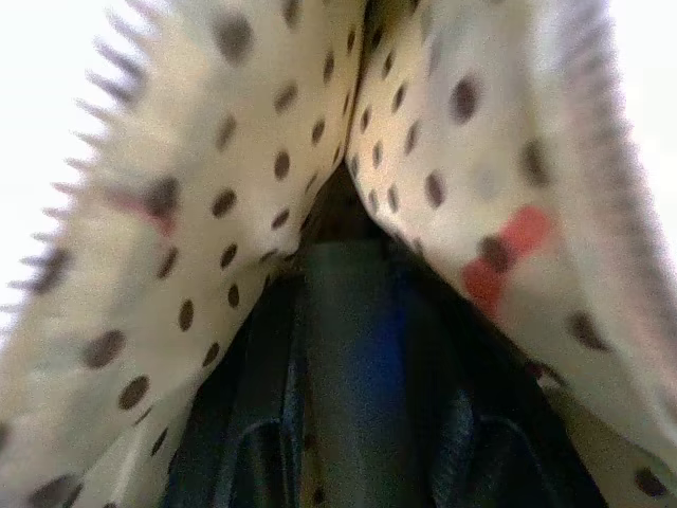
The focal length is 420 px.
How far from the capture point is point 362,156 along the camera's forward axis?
85 millimetres

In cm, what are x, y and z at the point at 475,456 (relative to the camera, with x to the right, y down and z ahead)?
(2.1, 3.0, 6.2)

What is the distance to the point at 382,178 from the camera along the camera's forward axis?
0.08 m

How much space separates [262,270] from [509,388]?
0.146 ft

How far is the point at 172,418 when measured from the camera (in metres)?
0.06

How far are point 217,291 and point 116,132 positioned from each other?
1.02 inches

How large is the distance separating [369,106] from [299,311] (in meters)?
0.04

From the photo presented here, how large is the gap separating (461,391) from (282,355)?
0.03 metres

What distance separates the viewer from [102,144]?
0.05m

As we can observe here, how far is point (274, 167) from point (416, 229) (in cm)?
2.5

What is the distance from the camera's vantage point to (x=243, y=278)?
0.228ft

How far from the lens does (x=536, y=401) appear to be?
6.0 centimetres

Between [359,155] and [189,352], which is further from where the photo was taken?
[359,155]

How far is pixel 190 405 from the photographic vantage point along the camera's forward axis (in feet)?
0.21

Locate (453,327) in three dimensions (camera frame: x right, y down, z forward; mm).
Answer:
(20, 12, 69)

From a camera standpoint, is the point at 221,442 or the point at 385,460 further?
the point at 385,460

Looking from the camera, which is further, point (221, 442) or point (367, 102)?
point (367, 102)

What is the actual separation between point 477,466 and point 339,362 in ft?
0.11

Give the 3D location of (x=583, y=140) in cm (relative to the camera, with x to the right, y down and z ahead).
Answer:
(2.8, -1.3, 4.7)

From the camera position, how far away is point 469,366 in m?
0.06

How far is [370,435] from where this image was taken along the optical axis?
3.18 inches
